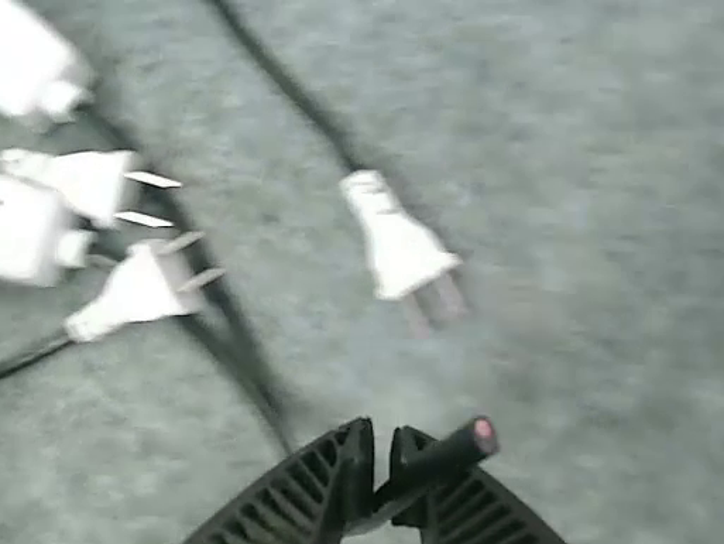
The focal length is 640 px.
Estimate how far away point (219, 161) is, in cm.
21.2
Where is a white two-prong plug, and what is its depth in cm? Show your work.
Location: (96, 182)
Edge pixels: (86, 216), (88, 151)
Size in pixels = √((88 - 86)² + (216 - 151)²) = 65 px
True size ≈ 2.0 cm
Distance from the camera = focal length · true size / size in pixels = 640 · 2.0 / 65 = 19.7 cm
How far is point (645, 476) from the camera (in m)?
0.193
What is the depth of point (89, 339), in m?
0.203
